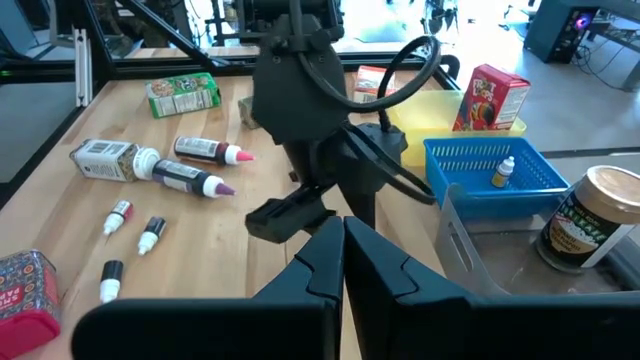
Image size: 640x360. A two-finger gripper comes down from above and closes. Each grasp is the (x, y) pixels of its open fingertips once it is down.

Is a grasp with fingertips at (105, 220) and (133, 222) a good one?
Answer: Yes

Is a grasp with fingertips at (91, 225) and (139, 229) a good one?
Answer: Yes

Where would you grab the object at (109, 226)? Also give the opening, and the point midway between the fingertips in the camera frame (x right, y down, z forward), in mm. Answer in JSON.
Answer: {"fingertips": [[94, 240], [142, 203]], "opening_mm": 68, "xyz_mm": [-245, 54, 400]}

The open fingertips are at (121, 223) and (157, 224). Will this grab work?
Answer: No

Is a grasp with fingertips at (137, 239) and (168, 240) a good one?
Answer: Yes

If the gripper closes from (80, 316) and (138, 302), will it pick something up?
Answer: No

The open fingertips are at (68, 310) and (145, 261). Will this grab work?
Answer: No

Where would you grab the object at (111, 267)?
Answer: [[93, 287], [134, 279]]

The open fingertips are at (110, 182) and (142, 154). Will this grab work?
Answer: Yes

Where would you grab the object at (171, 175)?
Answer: [[121, 184], [165, 157]]

